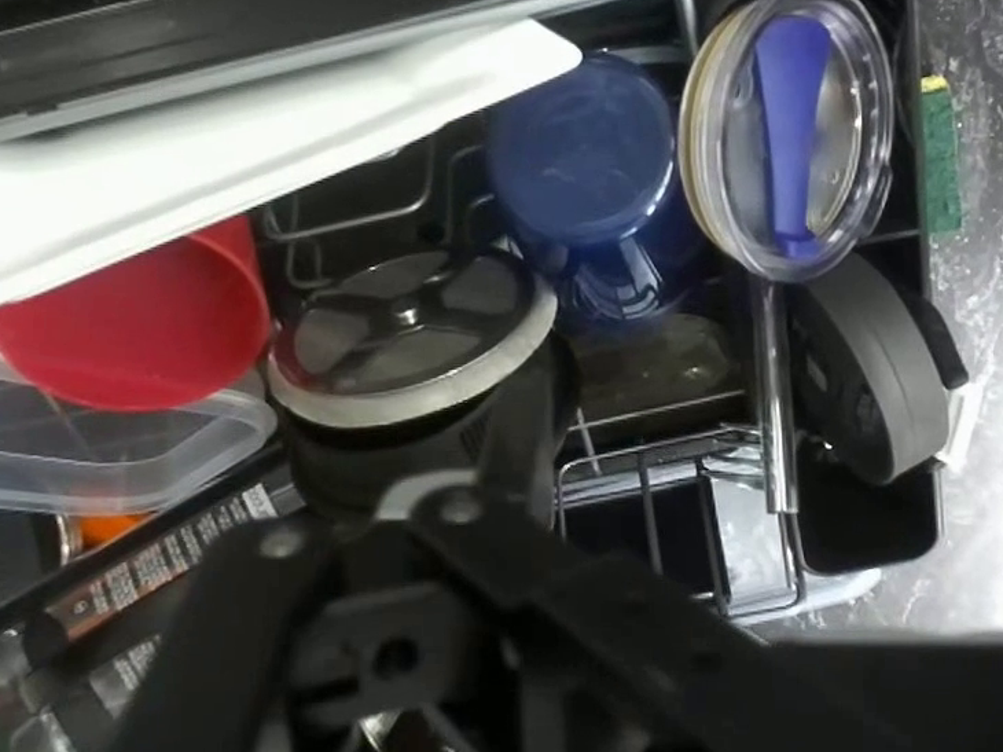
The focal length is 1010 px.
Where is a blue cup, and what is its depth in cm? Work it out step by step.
Position in the image: (579, 145)
Endpoints: (510, 231), (677, 164)
Apparent size = sqrt((677 - 510)^2 + (231 - 164)^2) = 180 px
Actual size: about 5.3 cm
Depth = focal length * actual size / apparent size = 1010 * 5.3 / 180 = 29.7 cm
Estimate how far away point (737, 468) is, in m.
0.506
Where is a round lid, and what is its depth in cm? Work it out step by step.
Position in the image: (401, 341)
Endpoints: (269, 383), (550, 290)
Apparent size = sqrt((550 - 269)^2 + (383 - 290)^2) = 296 px
Actual size: about 9.1 cm
Depth = focal length * actual size / apparent size = 1010 * 9.1 / 296 = 31.1 cm
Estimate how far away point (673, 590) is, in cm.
9.5
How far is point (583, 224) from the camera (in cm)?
29.5
